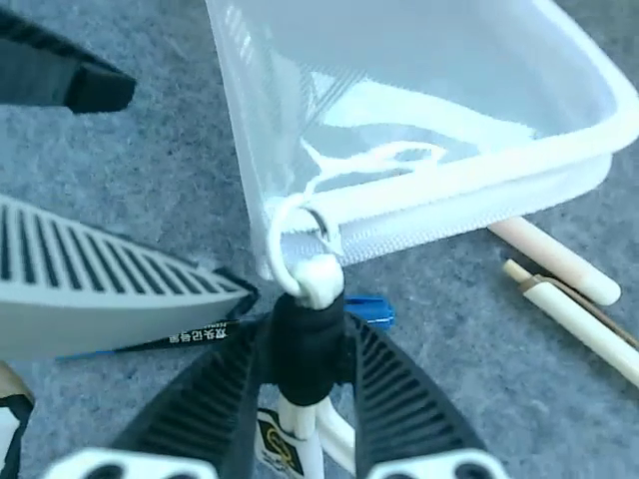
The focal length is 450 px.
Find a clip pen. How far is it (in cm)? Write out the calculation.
Location: (517, 232)
Endpoints: (548, 270), (564, 246)
Size in pixels = √((564 - 548)² + (270 - 246)²) = 29 px
True size ≈ 1.1 cm
Distance = focal length · true size / size in pixels = 450 · 1.1 / 29 = 17.1 cm
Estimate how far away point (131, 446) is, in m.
0.08
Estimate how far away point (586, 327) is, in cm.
17.4
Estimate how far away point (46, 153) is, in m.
0.21
